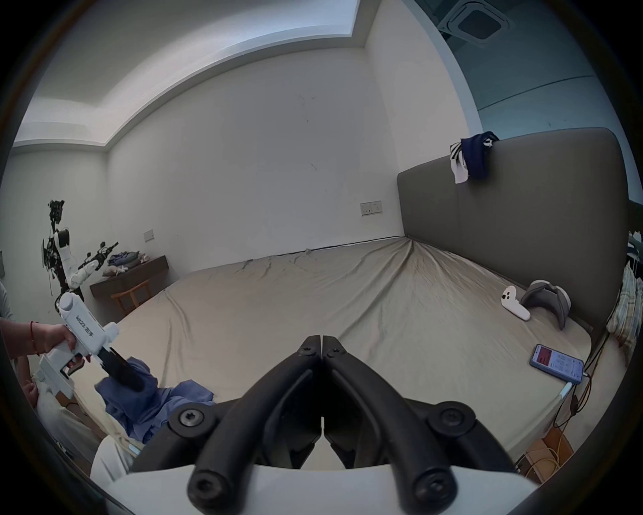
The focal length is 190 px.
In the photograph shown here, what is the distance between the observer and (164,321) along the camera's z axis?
67.3cm

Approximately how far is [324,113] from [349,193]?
2.306 feet

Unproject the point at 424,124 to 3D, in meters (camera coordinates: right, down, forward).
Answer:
(0.612, -0.795, 0.842)

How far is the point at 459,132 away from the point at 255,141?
1400 millimetres

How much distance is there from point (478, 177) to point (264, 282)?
108.1cm

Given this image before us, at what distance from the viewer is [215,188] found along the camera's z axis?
1.370 meters

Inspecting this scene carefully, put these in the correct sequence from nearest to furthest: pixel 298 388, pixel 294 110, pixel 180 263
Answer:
pixel 298 388
pixel 294 110
pixel 180 263

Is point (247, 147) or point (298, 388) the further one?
point (247, 147)

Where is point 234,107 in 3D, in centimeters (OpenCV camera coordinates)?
(-74.0, -128.1, 117.8)

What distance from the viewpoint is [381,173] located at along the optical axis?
4.500 ft

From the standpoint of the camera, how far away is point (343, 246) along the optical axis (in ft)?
4.626

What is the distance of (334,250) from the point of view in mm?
1367

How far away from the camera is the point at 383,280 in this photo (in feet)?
2.449

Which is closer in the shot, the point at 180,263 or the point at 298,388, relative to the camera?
the point at 298,388

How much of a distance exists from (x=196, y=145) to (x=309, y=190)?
1129 mm

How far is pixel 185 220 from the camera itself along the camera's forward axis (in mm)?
1426

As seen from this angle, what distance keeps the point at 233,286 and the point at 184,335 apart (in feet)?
1.537

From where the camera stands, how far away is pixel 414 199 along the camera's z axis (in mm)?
1137

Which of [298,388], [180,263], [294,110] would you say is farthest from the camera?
[180,263]

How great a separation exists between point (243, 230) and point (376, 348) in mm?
1389

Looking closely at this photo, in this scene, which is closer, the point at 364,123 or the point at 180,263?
the point at 364,123

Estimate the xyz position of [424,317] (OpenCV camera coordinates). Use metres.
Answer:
(0.287, 0.167, 0.464)

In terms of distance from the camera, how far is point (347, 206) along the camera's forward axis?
1441mm
